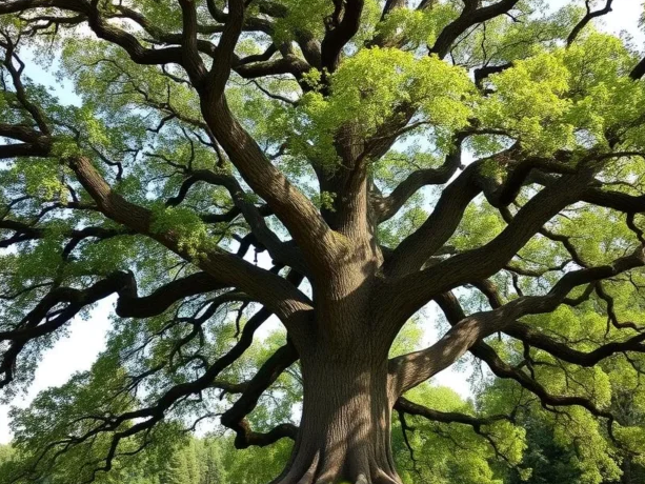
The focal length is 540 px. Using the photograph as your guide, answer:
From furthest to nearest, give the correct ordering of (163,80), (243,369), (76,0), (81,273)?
(243,369)
(163,80)
(81,273)
(76,0)

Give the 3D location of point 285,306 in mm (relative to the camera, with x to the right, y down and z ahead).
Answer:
(-670, 1177, 9704)

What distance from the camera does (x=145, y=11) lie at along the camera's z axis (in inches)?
418

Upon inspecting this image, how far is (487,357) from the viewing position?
12.1 m

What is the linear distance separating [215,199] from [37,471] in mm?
8061

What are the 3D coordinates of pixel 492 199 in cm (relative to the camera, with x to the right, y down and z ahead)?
(318, -79, 1006)

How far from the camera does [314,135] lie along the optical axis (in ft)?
25.1

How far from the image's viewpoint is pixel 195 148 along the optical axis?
13.5 meters

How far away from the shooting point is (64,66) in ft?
42.9

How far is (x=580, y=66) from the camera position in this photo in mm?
8299

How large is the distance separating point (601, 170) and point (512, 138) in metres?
2.42

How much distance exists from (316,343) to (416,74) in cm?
480

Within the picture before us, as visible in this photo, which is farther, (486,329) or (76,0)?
(486,329)

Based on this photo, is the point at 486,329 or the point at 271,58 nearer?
the point at 486,329

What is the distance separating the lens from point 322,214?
11282mm

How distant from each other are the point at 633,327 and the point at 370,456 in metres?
7.27

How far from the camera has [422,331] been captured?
26.7m

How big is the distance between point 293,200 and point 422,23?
3.69 meters

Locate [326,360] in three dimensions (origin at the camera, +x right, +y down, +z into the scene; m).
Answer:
(0.07, 2.04, 9.21)

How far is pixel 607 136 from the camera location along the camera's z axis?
734 centimetres

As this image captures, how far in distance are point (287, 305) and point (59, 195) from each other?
4160mm

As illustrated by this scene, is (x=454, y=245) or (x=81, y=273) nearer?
(x=81, y=273)

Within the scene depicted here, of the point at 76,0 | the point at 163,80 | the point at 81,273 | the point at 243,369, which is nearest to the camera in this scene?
the point at 76,0
